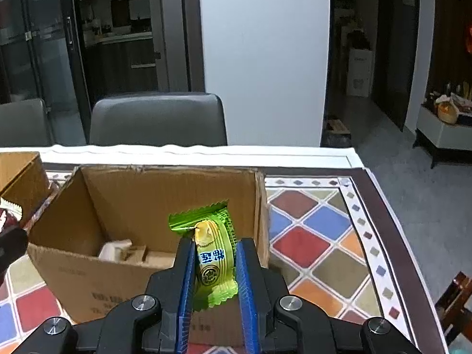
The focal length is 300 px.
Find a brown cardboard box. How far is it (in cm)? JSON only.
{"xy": [105, 203], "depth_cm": 38.1}
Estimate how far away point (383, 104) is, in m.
2.899
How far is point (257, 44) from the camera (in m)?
1.273
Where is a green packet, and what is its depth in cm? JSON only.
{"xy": [212, 229], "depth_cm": 11.8}
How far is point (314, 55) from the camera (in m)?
1.266
